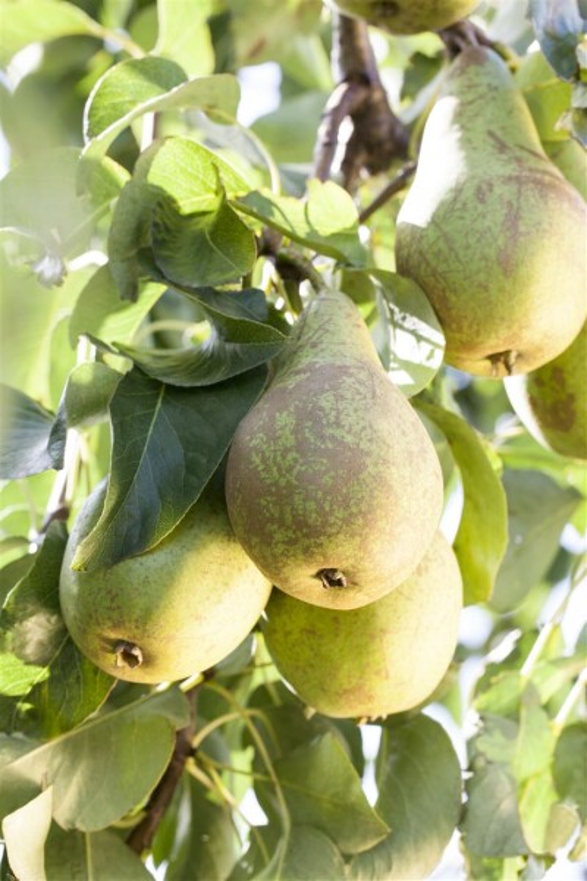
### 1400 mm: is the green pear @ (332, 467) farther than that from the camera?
no

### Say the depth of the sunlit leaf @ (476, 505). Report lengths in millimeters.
~743 mm

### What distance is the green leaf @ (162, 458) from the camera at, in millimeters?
~621 mm

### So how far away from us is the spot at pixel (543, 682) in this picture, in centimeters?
~83 cm

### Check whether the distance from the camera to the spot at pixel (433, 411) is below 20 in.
no

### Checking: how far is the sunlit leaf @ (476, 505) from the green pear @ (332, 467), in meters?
~0.16 m

